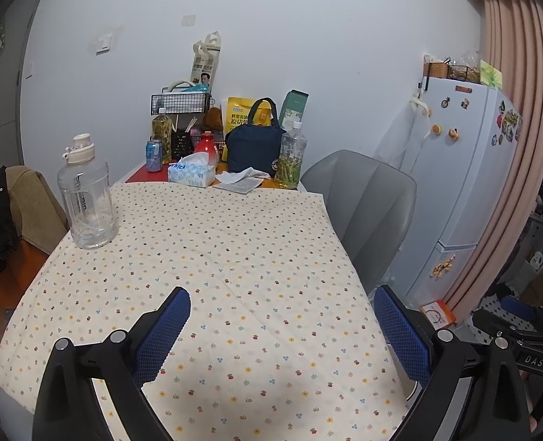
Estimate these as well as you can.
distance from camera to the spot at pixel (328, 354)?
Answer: 28.6 cm
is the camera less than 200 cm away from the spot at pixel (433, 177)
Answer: yes
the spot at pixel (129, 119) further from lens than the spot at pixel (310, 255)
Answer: yes
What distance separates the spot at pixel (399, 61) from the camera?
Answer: 92.4 cm
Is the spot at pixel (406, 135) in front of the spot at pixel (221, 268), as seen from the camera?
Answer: no
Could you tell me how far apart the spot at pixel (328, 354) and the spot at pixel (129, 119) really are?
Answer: 126.6 cm
